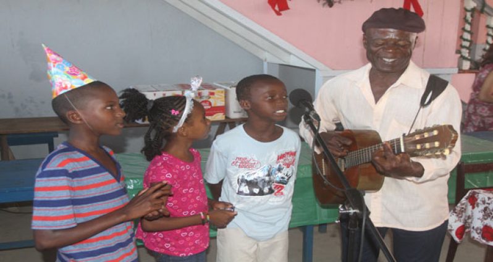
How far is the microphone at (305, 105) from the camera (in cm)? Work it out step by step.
Edge pixels: (288, 96), (320, 118)
Actual span parallel to the image plane ~ 17.5 cm
Apparent span = sqrt((320 - 288)**2 + (118 - 96)**2) = 39 px
Focal length ~ 420 px
Distance from the camera = focal length * actual span / apparent span = 420 * 17.5 / 39 = 188.5 cm
